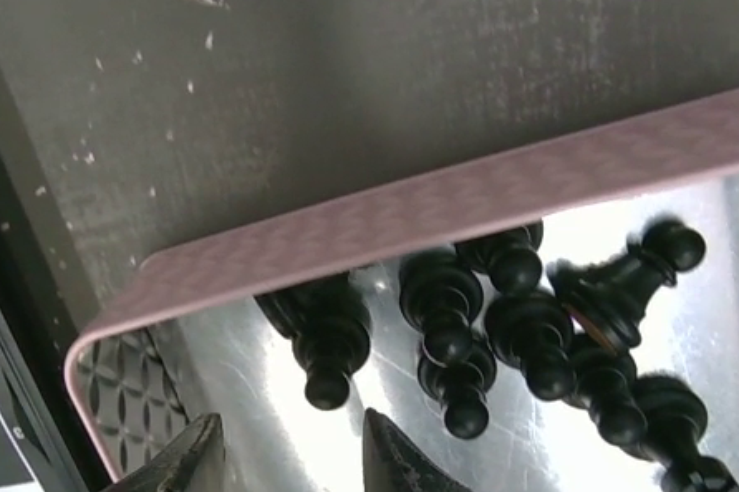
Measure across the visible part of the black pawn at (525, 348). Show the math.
Actual size: about 1.9 cm
Edge pixels: (496, 354), (571, 340)
Apparent size = sqrt((571 - 496)^2 + (354 - 340)^2) = 76 px
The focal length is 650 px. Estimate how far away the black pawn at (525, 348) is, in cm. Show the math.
Distance from the camera = focal length * actual size / apparent size = 650 * 1.9 / 76 = 16.2 cm
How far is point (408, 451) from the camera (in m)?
0.118
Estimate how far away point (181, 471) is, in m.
0.105
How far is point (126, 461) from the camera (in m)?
0.158
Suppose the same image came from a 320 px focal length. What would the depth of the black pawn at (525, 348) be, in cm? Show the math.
Distance from the camera = focal length * actual size / apparent size = 320 * 1.9 / 76 = 8.0 cm
